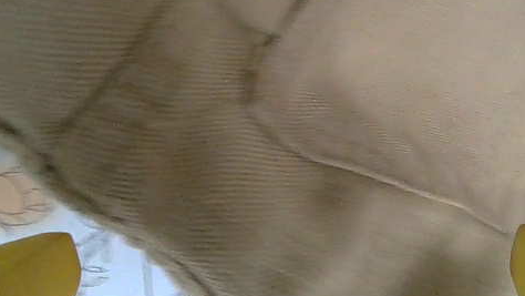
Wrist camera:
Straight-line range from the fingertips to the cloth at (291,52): 7.2 centimetres.
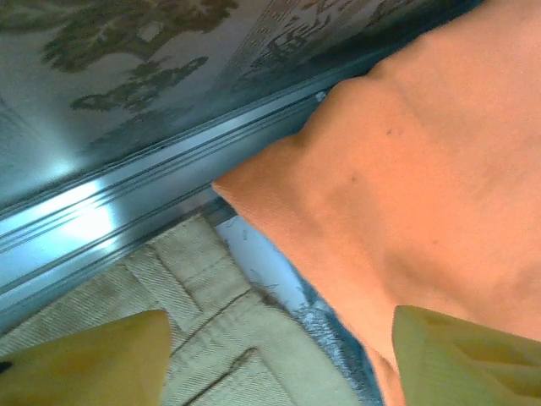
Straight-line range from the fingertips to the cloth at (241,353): 14.7 centimetres.
